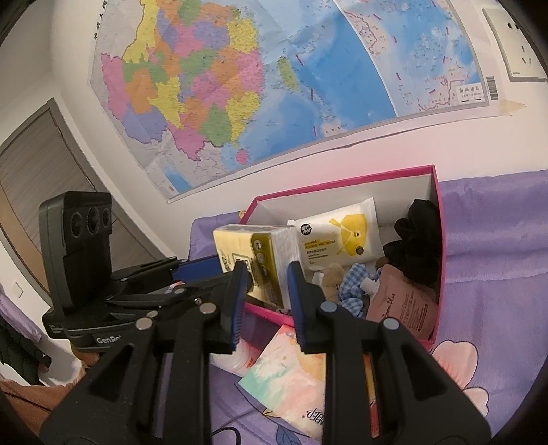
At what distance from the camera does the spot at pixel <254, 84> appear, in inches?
It's 10.3in away.
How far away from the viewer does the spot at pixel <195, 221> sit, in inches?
I'd say 25.9in.
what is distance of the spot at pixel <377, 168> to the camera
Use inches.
It's roughly 10.3in from the lens.
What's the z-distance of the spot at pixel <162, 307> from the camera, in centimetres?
Roughly 10.6cm from the viewpoint.
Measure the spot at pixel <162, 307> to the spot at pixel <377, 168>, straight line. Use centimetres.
approx 29.2cm
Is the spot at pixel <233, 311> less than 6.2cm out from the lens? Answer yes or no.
no
